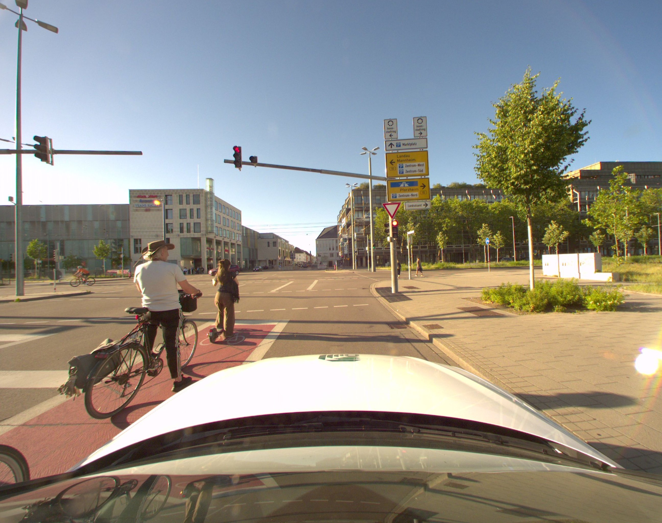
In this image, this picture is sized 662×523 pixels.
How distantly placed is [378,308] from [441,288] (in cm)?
553

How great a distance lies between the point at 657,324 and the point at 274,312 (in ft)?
27.2

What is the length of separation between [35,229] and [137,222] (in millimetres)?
23027

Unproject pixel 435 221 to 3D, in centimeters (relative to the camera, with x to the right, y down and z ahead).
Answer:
(2318, -876, 5766)

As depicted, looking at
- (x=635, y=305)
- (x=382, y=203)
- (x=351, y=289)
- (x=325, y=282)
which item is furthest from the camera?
(x=325, y=282)

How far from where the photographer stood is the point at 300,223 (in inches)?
1337

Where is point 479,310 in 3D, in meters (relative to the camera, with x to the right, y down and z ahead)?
(3.79, 1.33, 6.54)

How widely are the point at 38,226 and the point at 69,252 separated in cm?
1279

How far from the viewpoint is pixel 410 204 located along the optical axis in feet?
36.4

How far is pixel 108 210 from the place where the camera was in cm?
6016

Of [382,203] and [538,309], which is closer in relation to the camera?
[538,309]

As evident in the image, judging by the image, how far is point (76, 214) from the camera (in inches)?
2339

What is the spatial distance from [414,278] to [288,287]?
9.97 meters

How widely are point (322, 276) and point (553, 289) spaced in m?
19.1

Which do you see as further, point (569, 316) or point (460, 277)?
point (460, 277)

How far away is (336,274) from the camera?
2575 cm

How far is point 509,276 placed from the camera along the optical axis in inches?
670

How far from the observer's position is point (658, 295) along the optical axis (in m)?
7.25

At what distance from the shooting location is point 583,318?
522 centimetres

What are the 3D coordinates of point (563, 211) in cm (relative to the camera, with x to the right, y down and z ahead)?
(5681, -1206, 6179)

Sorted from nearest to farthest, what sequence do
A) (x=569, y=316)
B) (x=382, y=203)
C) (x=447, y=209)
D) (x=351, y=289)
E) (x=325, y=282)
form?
(x=569, y=316)
(x=382, y=203)
(x=351, y=289)
(x=325, y=282)
(x=447, y=209)

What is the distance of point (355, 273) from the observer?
2691cm

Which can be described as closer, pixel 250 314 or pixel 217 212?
pixel 250 314
